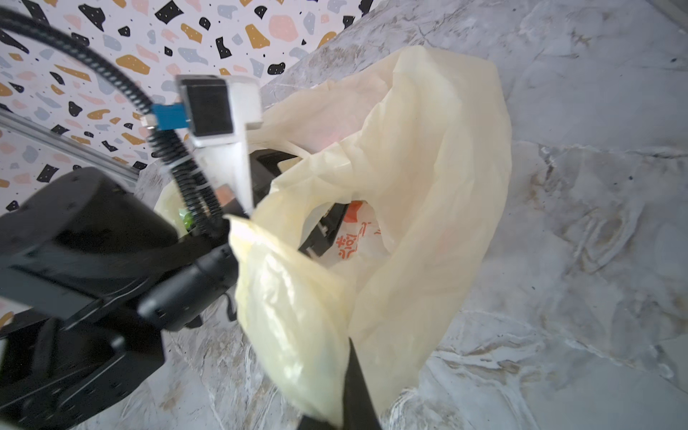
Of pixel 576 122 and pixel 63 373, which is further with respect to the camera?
pixel 576 122

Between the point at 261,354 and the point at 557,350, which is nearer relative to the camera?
the point at 261,354

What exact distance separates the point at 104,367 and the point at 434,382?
0.27 metres

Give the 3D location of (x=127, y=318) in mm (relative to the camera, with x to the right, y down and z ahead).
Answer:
(-146, 68, 166)

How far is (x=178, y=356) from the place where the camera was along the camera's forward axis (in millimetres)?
422

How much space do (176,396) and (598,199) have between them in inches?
23.90

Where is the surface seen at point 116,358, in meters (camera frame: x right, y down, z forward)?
(-0.146, 0.089, 0.158)

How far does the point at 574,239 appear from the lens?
0.725 feet

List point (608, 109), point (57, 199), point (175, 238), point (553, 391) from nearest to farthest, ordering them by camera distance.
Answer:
point (57, 199) < point (175, 238) < point (553, 391) < point (608, 109)

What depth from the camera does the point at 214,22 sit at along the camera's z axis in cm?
50.2

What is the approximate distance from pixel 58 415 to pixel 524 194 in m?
0.41

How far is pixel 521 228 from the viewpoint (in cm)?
24.4

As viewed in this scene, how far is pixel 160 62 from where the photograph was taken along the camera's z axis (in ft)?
1.82

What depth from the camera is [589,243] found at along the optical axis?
21.5 cm

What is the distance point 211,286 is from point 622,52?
1.480 ft

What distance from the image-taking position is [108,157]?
2.492 ft

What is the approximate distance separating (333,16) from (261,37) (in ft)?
0.54

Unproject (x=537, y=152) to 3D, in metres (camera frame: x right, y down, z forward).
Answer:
(0.214, -0.061, 0.260)

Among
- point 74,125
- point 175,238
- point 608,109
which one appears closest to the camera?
point 175,238

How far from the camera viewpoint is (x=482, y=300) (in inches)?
9.40

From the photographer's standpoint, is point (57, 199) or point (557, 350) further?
point (557, 350)

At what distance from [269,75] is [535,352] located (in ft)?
2.26

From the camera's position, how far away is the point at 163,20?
489 millimetres
